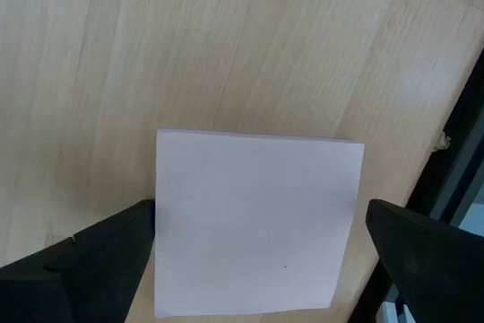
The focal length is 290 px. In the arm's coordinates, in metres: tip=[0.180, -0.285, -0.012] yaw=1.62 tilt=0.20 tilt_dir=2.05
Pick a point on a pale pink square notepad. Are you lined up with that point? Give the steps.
Pale pink square notepad: at (256, 220)
Spot straight below the gripper: (258, 215)
Offset right in the image ≈ -0.004 m
Offset up in the image ≈ 0.003 m
Image right, in the arm's axes = (cos(yaw), sin(yaw)) = (cos(1.62), sin(1.62)) = (-0.049, 0.999)
Image up, in the arm's axes = (-sin(yaw), cos(yaw)) = (-0.999, -0.049)
Move = offset right × image right + offset up × image up = -0.004 × (-0.049, 0.999) + 0.003 × (-0.999, -0.049) = (-0.003, -0.004) m
Target = tip + move = (0.180, -0.285) + (-0.003, -0.004) = (0.177, -0.289) m
Length of the move = √((-0.003)² + (-0.004)²) = 0.005 m
Lined up (within 0.02 m)? 0.005 < 0.02, so yes
